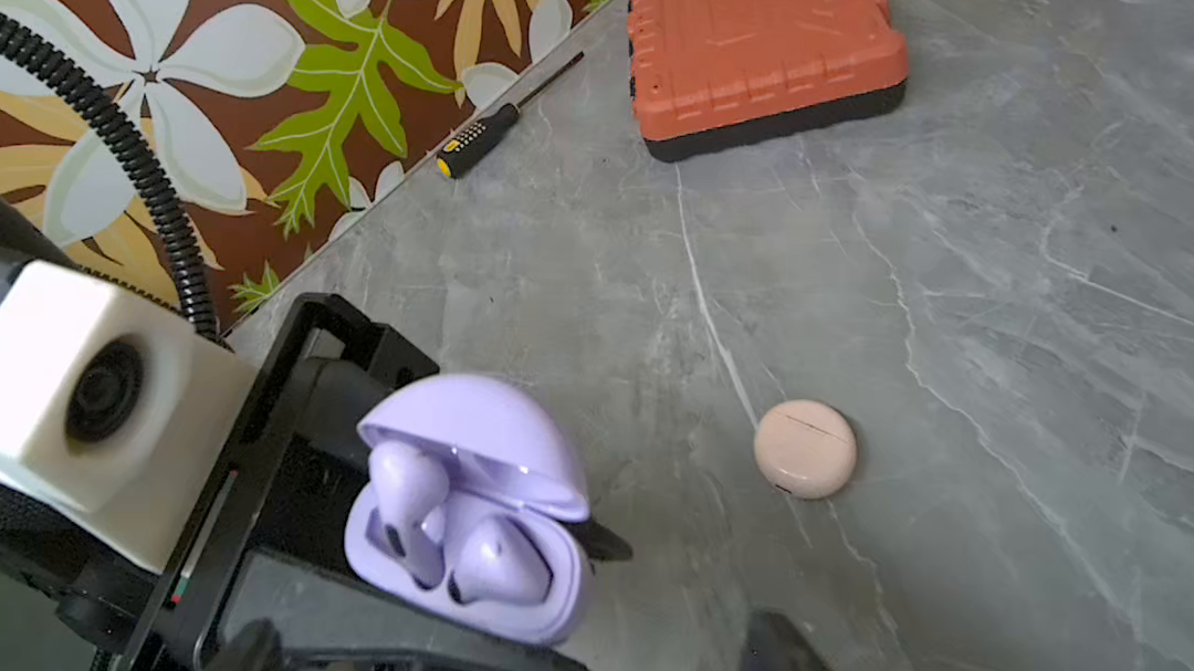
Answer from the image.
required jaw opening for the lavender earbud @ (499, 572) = 1.7 centimeters
